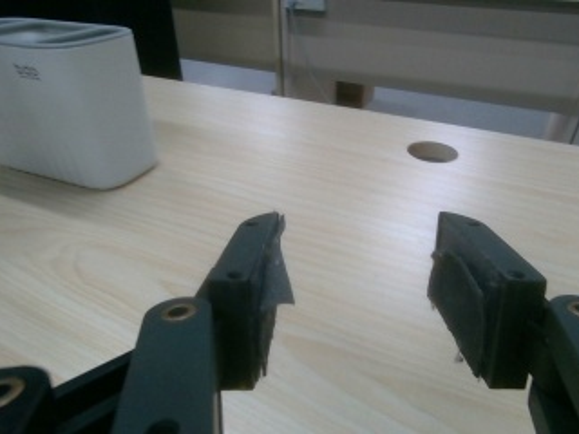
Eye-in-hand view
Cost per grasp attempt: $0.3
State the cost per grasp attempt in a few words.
$0.3 per attempt
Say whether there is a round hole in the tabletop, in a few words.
Yes, there is.
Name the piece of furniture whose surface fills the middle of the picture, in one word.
Table
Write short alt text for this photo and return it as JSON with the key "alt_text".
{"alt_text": "Two black gripper fingers over a light wood-grain tabletop, with a white appliance or container at the upper left."}
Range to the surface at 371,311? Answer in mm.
~219 mm
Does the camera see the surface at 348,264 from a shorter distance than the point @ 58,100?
yes
